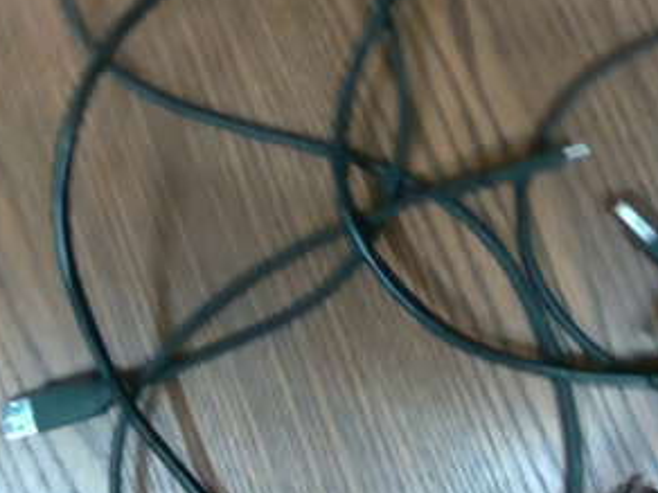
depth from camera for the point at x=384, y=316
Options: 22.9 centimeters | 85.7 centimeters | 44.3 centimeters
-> 22.9 centimeters
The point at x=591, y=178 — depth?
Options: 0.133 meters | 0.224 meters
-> 0.224 meters
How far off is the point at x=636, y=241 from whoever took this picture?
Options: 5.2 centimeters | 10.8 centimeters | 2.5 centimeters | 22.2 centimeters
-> 22.2 centimeters
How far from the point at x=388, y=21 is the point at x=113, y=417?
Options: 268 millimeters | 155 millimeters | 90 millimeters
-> 155 millimeters
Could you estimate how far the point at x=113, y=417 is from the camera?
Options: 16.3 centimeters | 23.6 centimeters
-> 23.6 centimeters
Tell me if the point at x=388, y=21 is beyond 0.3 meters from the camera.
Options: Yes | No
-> No
